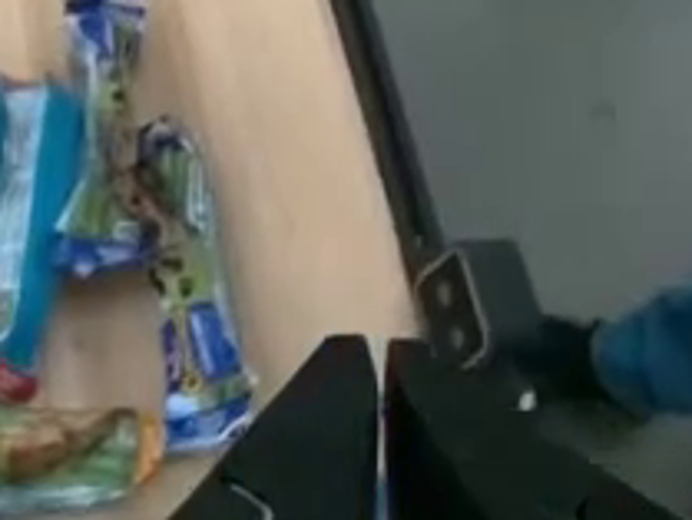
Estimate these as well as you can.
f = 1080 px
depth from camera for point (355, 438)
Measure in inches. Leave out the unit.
3.2

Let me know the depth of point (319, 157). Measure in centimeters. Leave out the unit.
46.2

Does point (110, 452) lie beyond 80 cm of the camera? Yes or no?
no

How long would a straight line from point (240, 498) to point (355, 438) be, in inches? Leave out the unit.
0.5

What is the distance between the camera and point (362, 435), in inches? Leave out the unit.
3.2

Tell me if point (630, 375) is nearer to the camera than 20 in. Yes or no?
no

